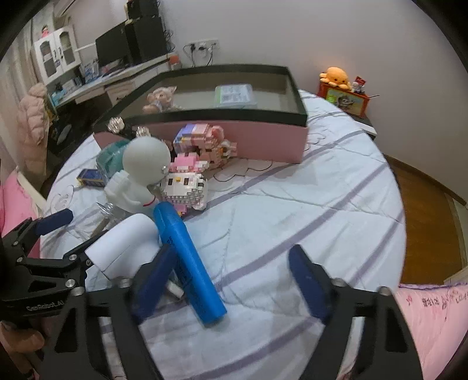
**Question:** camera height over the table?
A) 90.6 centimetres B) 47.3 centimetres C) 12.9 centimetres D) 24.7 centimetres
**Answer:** C

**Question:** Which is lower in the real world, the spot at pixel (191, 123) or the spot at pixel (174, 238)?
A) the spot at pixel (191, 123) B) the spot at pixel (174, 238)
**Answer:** B

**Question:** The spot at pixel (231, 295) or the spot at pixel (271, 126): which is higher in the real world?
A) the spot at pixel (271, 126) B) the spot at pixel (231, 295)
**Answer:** A

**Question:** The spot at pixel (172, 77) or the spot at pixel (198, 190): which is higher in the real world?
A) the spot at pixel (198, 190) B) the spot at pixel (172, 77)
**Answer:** B

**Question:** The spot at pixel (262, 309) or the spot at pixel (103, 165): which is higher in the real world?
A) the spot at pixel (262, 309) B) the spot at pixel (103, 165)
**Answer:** B

